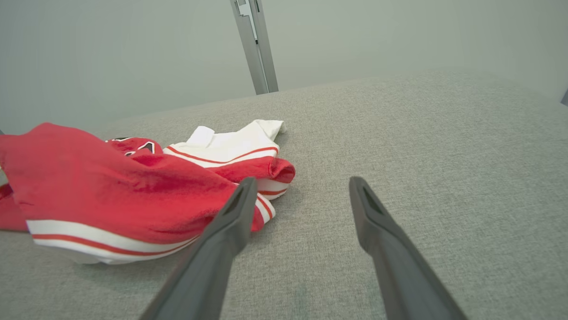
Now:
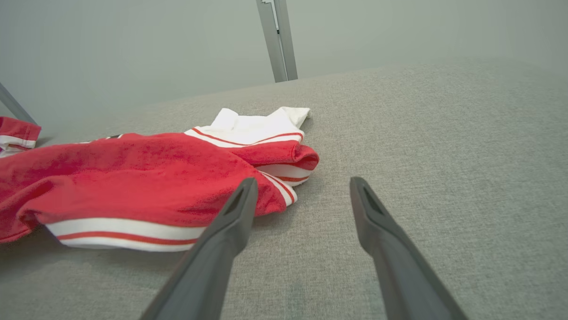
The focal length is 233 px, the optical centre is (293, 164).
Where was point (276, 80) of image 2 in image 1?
[257, 93]
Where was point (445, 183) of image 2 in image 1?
[411, 199]
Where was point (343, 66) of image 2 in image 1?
[322, 76]
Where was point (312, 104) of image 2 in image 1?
[286, 119]
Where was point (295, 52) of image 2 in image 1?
[274, 64]
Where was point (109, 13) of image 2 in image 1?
[84, 25]
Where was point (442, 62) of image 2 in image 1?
[412, 74]
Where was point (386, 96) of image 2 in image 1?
[358, 109]
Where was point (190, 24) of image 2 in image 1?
[167, 36]
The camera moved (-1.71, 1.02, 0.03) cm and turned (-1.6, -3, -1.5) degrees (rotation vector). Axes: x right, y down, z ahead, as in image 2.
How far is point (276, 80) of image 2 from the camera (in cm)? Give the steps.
Same point in image 1: (257, 93)
Lens distortion: small
Corrected for the turn = (257, 93) rotated by (1.6, 3, 1.5) degrees = (271, 86)
Parallax in y = 86 - 80 = 6 px, too small to triangulate
Depth ≈ 69.9 cm
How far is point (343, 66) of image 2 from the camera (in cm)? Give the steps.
Same point in image 1: (322, 76)
Lens distortion: small
Corrected for the turn = (322, 76) rotated by (1.6, 3, 1.5) degrees = (337, 69)
Parallax in x = 337 - 343 = -6 px, too small to triangulate
Depth ≈ 66.4 cm
